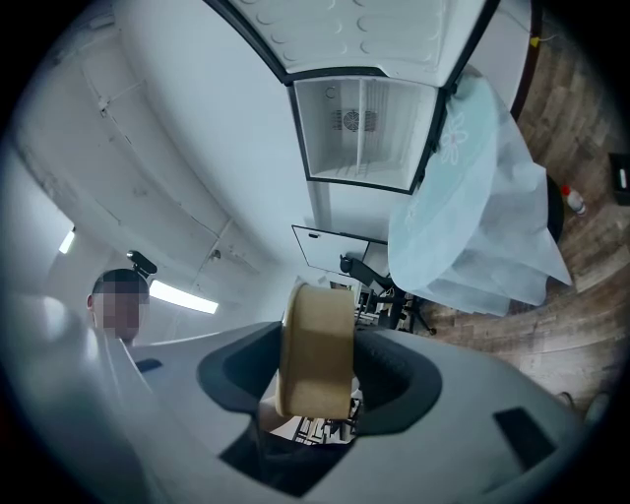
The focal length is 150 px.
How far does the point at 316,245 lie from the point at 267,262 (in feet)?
7.062

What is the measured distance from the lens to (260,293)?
3335 millimetres

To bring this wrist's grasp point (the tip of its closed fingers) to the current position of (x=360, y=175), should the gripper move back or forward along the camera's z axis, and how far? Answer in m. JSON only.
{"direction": "forward", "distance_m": 0.466}

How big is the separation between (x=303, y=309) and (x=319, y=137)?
2.324 ft

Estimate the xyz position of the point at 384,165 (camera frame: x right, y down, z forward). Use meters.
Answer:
(0.317, -0.390, 0.599)

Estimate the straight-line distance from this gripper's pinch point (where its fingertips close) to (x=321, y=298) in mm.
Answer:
23

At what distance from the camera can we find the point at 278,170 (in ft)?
4.071

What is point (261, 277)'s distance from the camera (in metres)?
3.509

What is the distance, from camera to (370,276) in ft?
5.353

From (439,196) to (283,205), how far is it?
1554 mm

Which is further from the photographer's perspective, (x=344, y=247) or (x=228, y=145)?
(x=344, y=247)

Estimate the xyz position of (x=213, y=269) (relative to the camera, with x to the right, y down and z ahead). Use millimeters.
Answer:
(-1802, 335, 2299)

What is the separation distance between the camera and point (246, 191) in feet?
5.298

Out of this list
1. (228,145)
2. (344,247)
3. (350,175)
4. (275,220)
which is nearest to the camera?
(350,175)

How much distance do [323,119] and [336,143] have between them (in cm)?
13.1

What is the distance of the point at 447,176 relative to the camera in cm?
30.0

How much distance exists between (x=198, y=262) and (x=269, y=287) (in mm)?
1755

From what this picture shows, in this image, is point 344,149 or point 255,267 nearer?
point 344,149

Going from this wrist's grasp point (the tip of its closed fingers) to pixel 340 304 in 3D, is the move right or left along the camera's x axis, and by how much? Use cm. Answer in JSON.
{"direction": "right", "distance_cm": 2.4}

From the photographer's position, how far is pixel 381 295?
1.707m

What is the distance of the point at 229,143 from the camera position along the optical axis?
105.6 centimetres

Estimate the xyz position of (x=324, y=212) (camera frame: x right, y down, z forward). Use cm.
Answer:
(9.6, -42.7, 163.2)

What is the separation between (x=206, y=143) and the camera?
1078mm

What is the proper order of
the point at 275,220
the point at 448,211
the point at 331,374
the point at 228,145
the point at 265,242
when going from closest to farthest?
the point at 331,374 → the point at 448,211 → the point at 228,145 → the point at 275,220 → the point at 265,242

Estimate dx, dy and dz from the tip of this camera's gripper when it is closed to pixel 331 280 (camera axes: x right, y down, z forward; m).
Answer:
(0.375, 0.662, 3.388)

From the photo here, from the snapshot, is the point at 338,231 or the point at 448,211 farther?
the point at 338,231

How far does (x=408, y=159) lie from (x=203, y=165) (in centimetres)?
202.2
